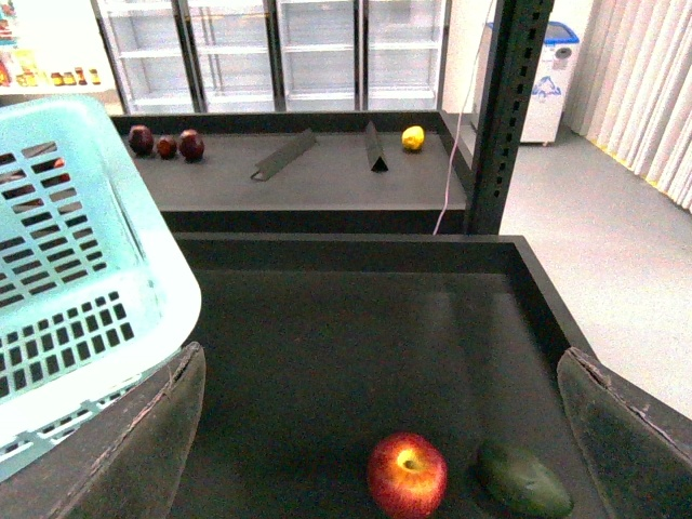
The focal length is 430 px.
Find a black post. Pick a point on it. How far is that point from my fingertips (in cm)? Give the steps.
Where the fingertips would meet: pixel (380, 361), depth ≈ 10.0 cm
Black post: pixel (503, 108), depth ≈ 66.8 cm
Ahead = object depth - fingertip depth = 66.8 - 10.0 = 56.8 cm
Right of the fingertips ≈ 23.7 cm
Down from the fingertips ≈ -26.6 cm
Distance = sqrt(ahead^2 + right^2 + down^2) = sqrt(56.8^2 + 23.7^2 + (-26.6)^2) = 67.0 cm
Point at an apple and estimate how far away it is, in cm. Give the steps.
Location: (406, 475)
Edge pixels: (368, 475), (447, 475)
Apparent size = 447 - 368 = 79 px
Actual size ≈ 7.9 cm
Depth = focal length * actual size / apparent size = 430 * 7.9 / 79 = 43.0 cm
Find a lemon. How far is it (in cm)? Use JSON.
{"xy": [412, 136], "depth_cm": 129.5}
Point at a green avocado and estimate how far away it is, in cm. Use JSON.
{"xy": [524, 479], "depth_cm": 43.0}
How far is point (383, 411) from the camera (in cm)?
55.2
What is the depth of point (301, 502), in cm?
45.2
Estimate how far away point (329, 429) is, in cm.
52.9
